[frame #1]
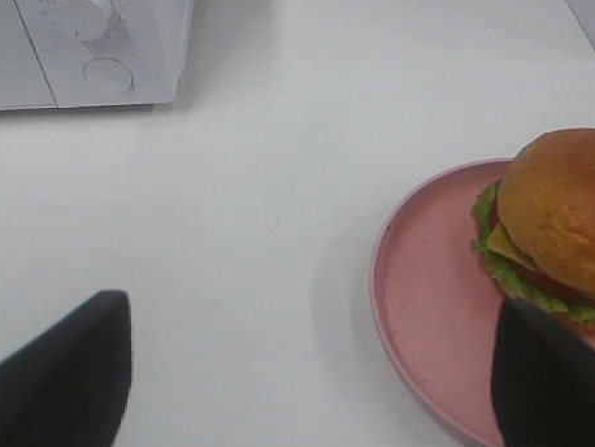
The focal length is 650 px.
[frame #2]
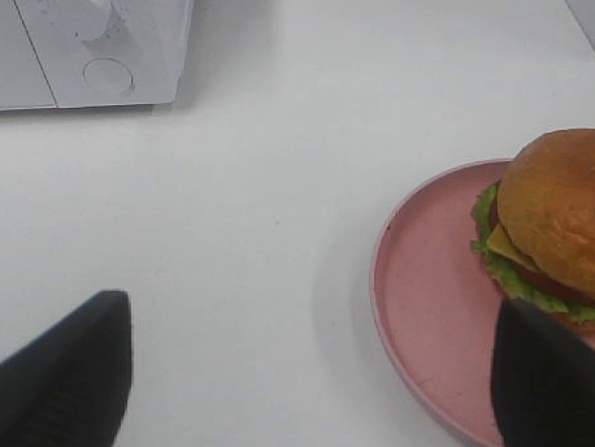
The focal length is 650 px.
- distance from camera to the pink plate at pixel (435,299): 40.6 cm
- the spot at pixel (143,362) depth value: 39.3 cm
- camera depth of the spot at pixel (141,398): 37.9 cm
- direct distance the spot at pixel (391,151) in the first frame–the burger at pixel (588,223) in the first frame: 18.3 cm
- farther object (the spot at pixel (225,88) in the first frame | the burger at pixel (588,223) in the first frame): the spot at pixel (225,88) in the first frame
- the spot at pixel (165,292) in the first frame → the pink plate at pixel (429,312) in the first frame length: 16.6 cm
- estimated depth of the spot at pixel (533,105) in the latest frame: 51.4 cm
